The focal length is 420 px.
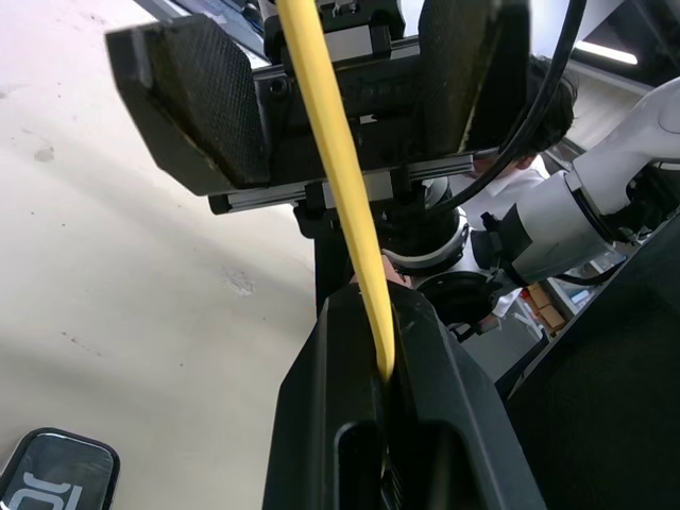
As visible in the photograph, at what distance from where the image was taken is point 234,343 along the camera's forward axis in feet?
0.761

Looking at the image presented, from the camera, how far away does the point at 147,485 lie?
155 mm

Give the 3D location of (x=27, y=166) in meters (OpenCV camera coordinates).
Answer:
(-0.163, -0.046, 0.218)

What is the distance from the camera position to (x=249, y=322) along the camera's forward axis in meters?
0.252

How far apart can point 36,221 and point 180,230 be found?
0.259 ft

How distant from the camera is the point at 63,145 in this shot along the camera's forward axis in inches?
9.66

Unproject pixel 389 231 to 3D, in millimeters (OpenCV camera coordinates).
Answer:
(31, -14, 257)

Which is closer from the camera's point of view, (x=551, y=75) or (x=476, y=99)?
(x=476, y=99)

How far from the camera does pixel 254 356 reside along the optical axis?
0.235 metres

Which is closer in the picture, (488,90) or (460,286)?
(488,90)

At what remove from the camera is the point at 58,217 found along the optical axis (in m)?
0.211

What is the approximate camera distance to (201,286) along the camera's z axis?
245mm

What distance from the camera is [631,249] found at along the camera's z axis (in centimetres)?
25.8

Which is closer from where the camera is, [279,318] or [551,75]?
[551,75]

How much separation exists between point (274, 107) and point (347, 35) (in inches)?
1.15

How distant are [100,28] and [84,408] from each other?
0.339 meters

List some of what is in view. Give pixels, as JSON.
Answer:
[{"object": "band", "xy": [337, 181]}]

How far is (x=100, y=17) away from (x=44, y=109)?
173 millimetres
